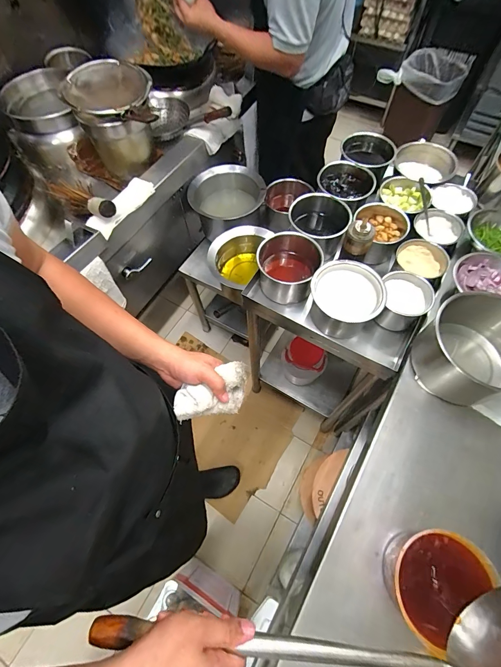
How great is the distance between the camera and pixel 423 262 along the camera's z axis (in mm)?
755

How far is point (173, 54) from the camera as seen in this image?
1096mm

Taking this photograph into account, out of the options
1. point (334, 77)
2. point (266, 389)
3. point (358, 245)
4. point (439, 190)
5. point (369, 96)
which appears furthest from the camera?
point (369, 96)

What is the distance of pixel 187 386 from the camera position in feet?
1.65

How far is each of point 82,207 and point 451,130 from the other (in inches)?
96.54

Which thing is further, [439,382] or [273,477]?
[273,477]

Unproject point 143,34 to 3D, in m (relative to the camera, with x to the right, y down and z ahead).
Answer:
(-0.372, -1.046, 1.093)

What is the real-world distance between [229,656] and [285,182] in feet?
4.17

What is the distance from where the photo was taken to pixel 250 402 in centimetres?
139.0

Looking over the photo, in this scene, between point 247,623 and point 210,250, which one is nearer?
point 247,623

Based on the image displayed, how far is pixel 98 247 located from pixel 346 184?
2.371ft

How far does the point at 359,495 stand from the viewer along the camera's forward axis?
22.14 inches

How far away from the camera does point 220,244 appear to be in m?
1.01

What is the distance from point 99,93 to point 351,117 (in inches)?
83.23

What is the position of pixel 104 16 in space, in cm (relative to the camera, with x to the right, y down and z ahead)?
(-52.1, -112.9, 111.5)

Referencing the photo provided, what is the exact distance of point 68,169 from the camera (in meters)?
1.09

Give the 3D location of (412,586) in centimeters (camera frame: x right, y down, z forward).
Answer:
(22.4, 35.0, 43.3)

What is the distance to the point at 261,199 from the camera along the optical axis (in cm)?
115.8

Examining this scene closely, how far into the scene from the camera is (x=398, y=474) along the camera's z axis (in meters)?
0.56

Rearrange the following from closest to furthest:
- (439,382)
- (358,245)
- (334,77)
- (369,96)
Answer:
(439,382) → (358,245) → (334,77) → (369,96)

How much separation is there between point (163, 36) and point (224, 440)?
1.51 metres

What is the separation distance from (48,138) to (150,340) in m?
1.01

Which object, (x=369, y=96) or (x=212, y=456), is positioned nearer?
(x=212, y=456)
